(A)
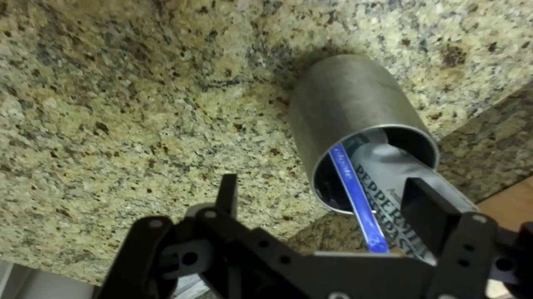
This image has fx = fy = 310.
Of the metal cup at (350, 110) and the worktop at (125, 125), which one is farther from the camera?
The worktop.
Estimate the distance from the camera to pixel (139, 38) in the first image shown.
23.4 cm.
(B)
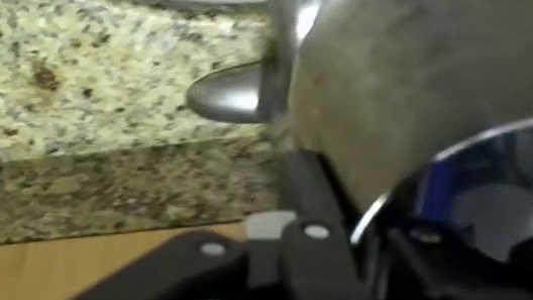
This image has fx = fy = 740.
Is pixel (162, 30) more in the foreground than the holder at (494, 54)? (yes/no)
No.
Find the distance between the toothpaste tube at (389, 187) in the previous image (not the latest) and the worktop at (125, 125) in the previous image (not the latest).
23.3 cm.
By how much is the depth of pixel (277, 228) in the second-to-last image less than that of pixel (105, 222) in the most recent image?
11.1 cm.
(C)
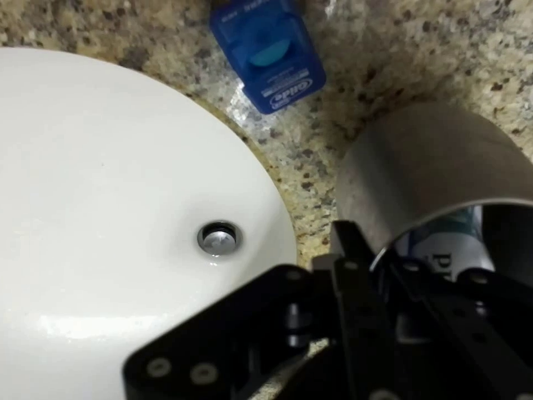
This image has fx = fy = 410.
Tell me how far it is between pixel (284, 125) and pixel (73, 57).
11.5 cm.
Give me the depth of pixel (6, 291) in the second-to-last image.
47.8 cm.
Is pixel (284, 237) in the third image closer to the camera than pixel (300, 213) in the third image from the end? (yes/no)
Yes.
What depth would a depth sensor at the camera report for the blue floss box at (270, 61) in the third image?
20.0 cm.
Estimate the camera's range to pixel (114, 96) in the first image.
26.5 cm.
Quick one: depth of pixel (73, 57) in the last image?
21.2 cm.
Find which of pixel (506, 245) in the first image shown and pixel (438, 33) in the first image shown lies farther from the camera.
Pixel (438, 33) in the first image shown.
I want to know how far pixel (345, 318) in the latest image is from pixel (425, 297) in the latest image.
2.4 cm.
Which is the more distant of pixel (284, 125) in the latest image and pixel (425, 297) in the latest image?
Pixel (284, 125) in the latest image.
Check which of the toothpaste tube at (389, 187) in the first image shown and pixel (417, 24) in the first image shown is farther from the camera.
Pixel (417, 24) in the first image shown.
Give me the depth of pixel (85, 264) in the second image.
49.3 cm.
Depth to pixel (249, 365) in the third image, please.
10.3 cm.
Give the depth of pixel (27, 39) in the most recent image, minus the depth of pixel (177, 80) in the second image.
-31.7 cm.
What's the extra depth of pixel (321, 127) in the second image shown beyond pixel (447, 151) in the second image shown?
3.3 cm.
